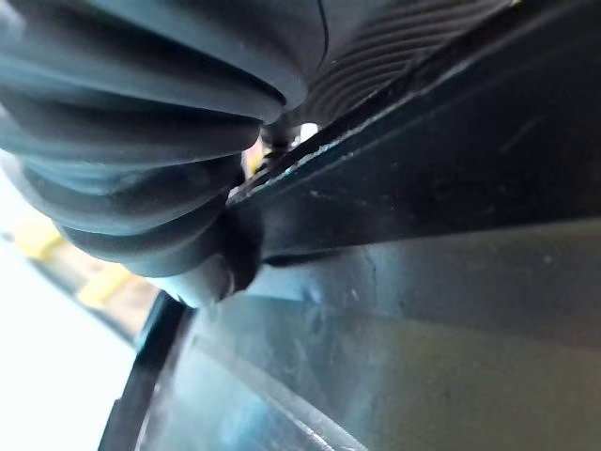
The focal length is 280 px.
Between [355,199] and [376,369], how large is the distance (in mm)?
39

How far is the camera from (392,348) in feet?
0.201

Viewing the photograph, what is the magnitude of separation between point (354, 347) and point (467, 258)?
0.034 m

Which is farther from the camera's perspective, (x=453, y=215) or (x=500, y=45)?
(x=453, y=215)

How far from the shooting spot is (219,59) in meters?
0.050

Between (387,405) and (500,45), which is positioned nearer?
(500,45)

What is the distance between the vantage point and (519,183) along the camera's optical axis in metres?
0.045

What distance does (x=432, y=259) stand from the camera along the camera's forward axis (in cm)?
5.9

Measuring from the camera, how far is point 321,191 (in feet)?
0.220

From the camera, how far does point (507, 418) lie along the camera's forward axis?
0.042 m

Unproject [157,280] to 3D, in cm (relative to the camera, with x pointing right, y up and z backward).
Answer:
(-3.8, -1.2, -8.0)

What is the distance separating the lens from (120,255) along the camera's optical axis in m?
0.067

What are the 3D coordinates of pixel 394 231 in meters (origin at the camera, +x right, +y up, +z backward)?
(0.024, 0.001, -0.066)

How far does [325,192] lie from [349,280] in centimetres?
2.6

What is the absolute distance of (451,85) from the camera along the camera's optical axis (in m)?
0.039

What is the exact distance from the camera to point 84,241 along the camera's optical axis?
0.065 metres

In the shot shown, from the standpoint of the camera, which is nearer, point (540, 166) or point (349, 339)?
point (540, 166)

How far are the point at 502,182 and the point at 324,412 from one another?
2.60 inches

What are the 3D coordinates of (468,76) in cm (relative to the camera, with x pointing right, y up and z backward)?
(2.3, 2.1, -3.7)

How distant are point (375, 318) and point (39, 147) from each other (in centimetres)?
7.2
